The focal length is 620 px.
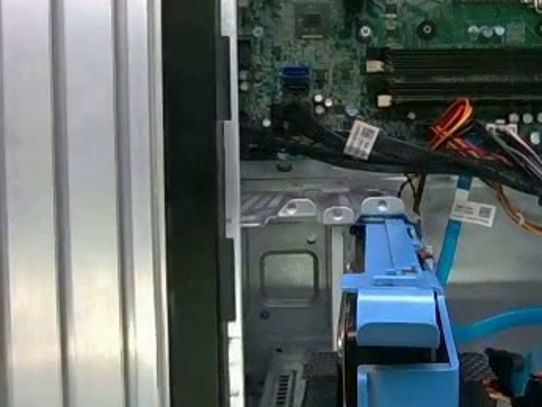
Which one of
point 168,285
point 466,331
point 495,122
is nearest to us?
point 168,285

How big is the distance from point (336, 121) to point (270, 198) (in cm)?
7.0

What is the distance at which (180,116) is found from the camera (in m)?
0.23

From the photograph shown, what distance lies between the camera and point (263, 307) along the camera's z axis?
0.41 m

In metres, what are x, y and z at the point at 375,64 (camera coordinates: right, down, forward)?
(0.061, -0.082, 0.358)

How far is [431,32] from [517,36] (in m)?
0.06

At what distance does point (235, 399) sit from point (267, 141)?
0.15 meters

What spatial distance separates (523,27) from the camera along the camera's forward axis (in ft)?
1.20

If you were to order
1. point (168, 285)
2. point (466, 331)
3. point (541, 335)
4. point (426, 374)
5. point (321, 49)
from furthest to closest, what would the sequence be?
1. point (541, 335)
2. point (321, 49)
3. point (466, 331)
4. point (168, 285)
5. point (426, 374)

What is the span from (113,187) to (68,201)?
3.1cm

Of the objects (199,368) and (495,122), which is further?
(495,122)

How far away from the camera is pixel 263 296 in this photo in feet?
1.34

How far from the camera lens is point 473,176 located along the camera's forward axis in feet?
1.06

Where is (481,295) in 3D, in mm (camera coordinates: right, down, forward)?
(139, 61, 403)

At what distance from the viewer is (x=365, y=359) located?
0.14m

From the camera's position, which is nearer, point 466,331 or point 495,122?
point 466,331

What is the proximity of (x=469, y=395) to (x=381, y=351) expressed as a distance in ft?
0.07

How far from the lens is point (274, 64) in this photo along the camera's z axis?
0.38 metres

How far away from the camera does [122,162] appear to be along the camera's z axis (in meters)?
0.41

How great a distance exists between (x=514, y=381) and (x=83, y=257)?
0.29 m

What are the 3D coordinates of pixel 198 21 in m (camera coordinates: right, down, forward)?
(-0.027, -0.067, 0.228)

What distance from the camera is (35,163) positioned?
0.42 meters

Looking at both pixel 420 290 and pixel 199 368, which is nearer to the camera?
pixel 420 290
